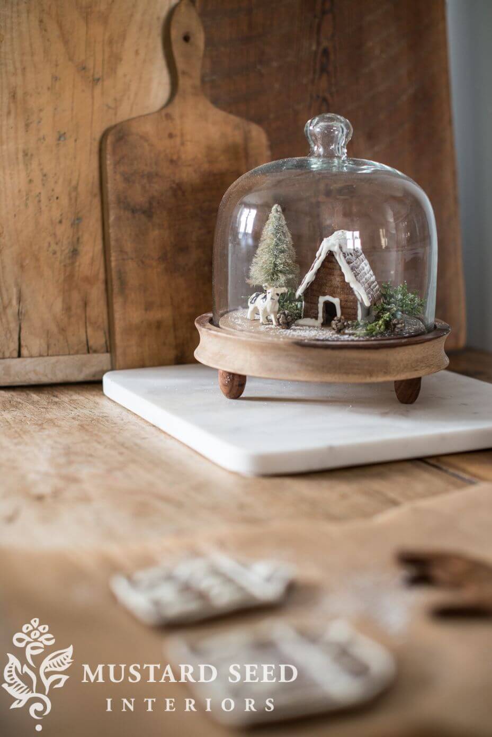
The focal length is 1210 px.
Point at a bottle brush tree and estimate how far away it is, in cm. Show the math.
Pixel: (274, 254)
Endpoints: (273, 286), (277, 205)
Size in pixels = √((277 - 273)² + (286 - 205)²) = 81 px
True size ≈ 9.0 cm
Depth = focal length × true size / size in pixels = 1210 × 9.0 / 81 = 134.4 cm
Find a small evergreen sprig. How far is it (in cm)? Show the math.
Pixel: (391, 308)
Endpoints: (358, 332), (416, 291)
Size in pixels = √((416 - 358)² + (332 - 291)²) = 71 px
True size ≈ 7.8 cm
Depth = focal length × true size / size in pixels = 1210 × 7.8 / 71 = 132.9 cm
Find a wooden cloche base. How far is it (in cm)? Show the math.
Pixel: (321, 359)
Endpoints: (195, 355), (447, 362)
Size in pixels = √((447 - 195)² + (362 - 355)²) = 252 px
True size ≈ 26.2 cm
Depth = focal length × true size / size in pixels = 1210 × 26.2 / 252 = 125.8 cm
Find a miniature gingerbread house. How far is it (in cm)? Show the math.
Pixel: (338, 281)
Endpoints: (320, 325), (356, 231)
Size in pixels = √((356 - 320)² + (325 - 231)²) = 101 px
True size ≈ 10.9 cm
Depth = focal length × true size / size in pixels = 1210 × 10.9 / 101 = 130.6 cm
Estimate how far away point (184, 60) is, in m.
1.514
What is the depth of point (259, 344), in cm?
125.5
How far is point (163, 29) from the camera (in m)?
1.516
